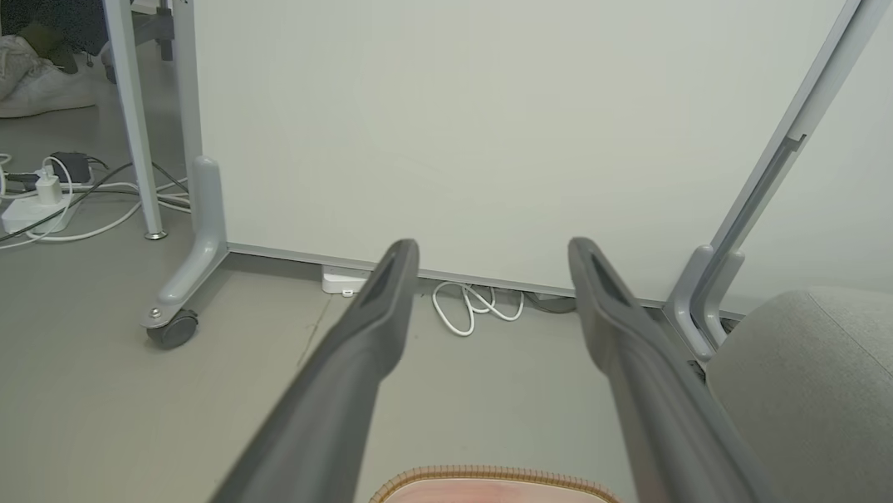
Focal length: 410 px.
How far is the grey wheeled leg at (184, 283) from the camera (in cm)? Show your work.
Actual size ≈ 27.7 cm
Edges: (163, 347), (220, 180)
Size in the image = √((220 − 163)² + (347 − 180)²) = 176 px
Distance = focal length × actual size / size in the image = 410 × 27.7 / 176 = 64.5 cm
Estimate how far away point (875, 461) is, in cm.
39.9
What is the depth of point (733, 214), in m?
0.816
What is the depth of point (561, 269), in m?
0.837
